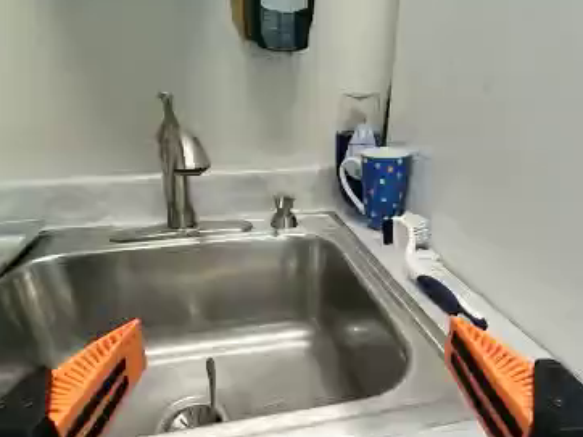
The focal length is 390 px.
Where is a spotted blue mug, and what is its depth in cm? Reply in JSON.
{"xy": [382, 166], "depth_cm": 67.3}
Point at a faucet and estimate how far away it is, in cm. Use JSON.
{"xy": [182, 153], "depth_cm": 48.7}
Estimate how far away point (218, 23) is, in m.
0.699
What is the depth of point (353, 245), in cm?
67.3
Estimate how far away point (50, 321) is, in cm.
65.7
